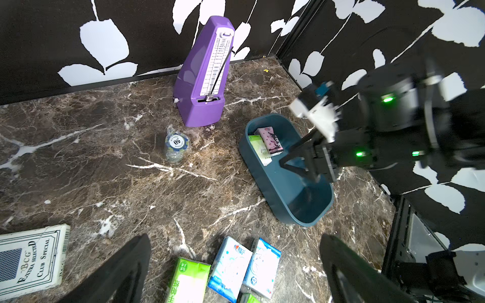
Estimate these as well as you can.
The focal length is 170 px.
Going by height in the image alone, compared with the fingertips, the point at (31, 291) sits lower.
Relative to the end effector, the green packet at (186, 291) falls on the left.
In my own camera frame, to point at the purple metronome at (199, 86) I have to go up.
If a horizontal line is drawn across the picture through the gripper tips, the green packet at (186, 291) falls below it.
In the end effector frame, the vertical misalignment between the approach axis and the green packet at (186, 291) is 19.1 cm down.
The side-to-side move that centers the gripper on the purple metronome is 7.6 cm to the left.
